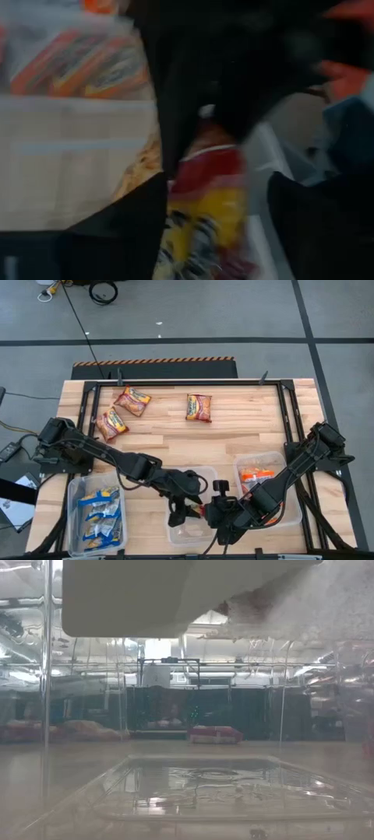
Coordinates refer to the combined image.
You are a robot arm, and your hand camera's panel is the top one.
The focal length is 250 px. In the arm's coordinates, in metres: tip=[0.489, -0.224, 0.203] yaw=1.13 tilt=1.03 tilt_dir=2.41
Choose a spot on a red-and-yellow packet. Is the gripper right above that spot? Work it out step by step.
Red-and-yellow packet: pixel (209, 206)
Spot straight below the gripper: (221, 186)
Gap right in the image: about -0.003 m
Gap up in the image: about -0.007 m
Image right, in the arm's axes = (cos(yaw), sin(yaw)) = (cos(1.13), sin(1.13)) = (0.427, 0.904)
Image up, in the arm's axes = (-sin(yaw), cos(yaw)) = (-0.904, 0.427)
Move = gap right * image right + gap up * image up = -0.003 * (0.427, 0.904) + (-0.007) * (-0.904, 0.427) = (0.005, -0.006) m
Goal = tip + move = (0.489, -0.224) + (0.005, -0.006) = (0.494, -0.230) m
Length of the move = sqrt(0.005^2 + (-0.006)^2) = 0.008 m
Lined up (within 0.02 m)? 0.008 < 0.02, so yes
